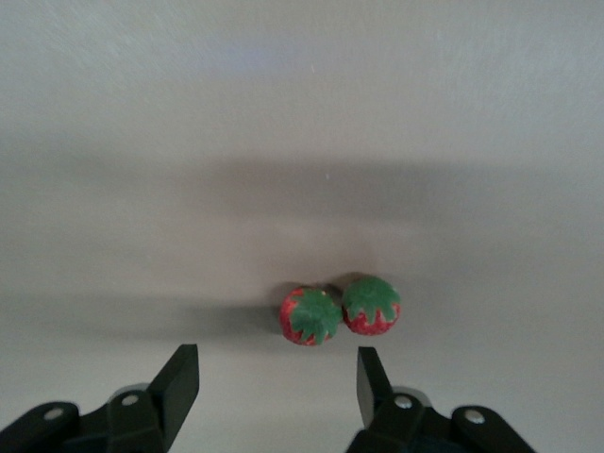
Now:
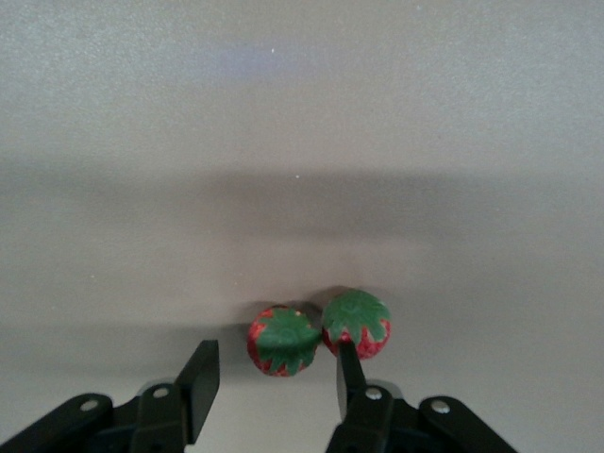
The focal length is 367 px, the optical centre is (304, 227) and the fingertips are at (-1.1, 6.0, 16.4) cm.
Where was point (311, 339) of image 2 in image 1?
[335, 315]
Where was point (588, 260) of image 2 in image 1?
[579, 249]
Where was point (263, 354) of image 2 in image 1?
[295, 326]
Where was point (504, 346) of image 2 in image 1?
[499, 328]
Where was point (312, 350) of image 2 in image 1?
[336, 324]
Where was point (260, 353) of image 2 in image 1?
[293, 325]
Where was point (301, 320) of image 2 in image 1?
[327, 299]
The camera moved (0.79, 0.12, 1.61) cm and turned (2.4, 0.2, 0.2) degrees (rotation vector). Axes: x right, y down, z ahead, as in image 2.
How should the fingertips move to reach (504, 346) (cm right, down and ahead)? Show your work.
Same point in image 1: (499, 328)
Lens distortion: small
Without the rotation = (499, 328) rotated by (-2.4, -0.2, -0.2) degrees = (500, 344)
Disparity in x = 500 - 504 = -4 px, too small to triangulate
Depth ≈ 18.9 cm
Right of the camera = (x - centre x) × depth / focal length = (504 - 304) × 18.9 / 367 = 10.3 cm
Down from the camera = (y - centre y) × depth / focal length = (346 - 227) × 18.9 / 367 = 6.1 cm
Offset = (right, down, depth) - fingertips = (10.3, 6.1, 18.9) - (-1.1, 6.0, 16.4) = (11.4, 0.1, 2.5) cm
Would the fingertips close on that exact spot? no
